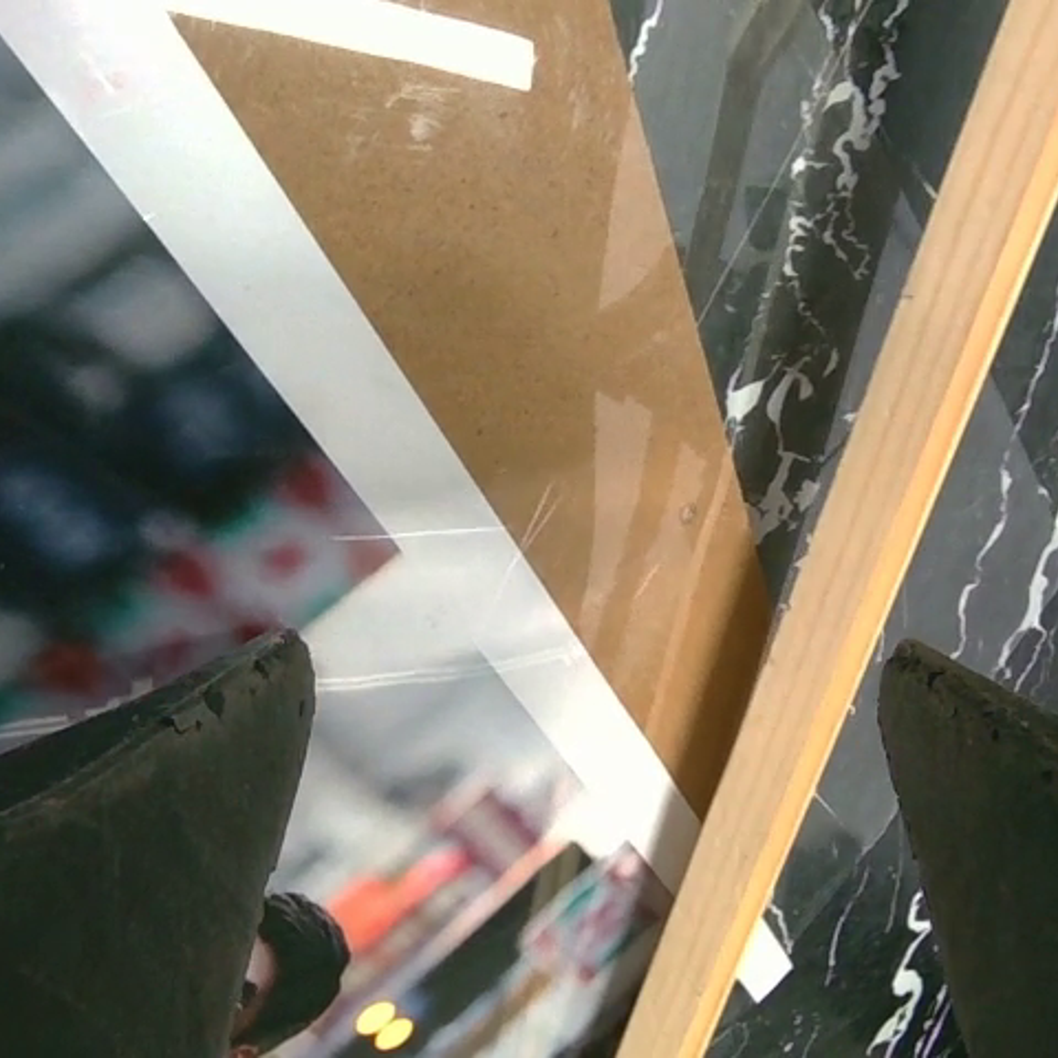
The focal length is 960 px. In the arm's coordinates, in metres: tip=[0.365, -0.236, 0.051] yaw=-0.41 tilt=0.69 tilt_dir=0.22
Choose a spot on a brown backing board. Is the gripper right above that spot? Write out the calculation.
Brown backing board: pixel (1037, 100)
Where the gripper would land: (498, 568)
Error right in the image ≈ 0.091 m
Error up in the image ≈ 0.077 m
Image right, in the arm's axes = (cos(yaw), sin(yaw)) = (cos(-0.41), sin(-0.41)) = (0.917, -0.399)
Image up, in the arm's axes = (-sin(yaw), cos(yaw)) = (0.399, 0.917)
Move = error right × image right + error up × image up = 0.091 × (0.917, -0.399) + 0.077 × (0.399, 0.917) = (0.114, 0.034) m
Goal = tip + move = (0.365, -0.236) + (0.114, 0.034) = (0.479, -0.202) m
Distance to move = √(0.114² + 0.034²) = 0.119 m
Lined up (within 0.02 m)? 0.119 ≥ 0.02, so no
